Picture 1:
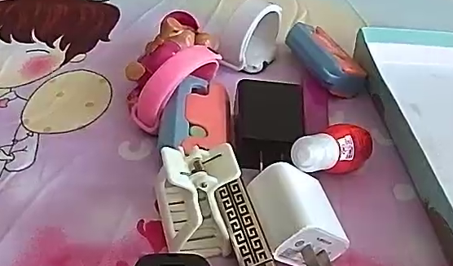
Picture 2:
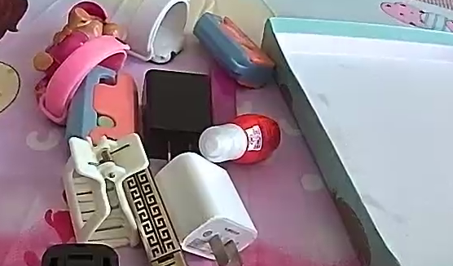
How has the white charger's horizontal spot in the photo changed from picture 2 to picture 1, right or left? right
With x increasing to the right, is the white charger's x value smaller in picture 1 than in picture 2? no
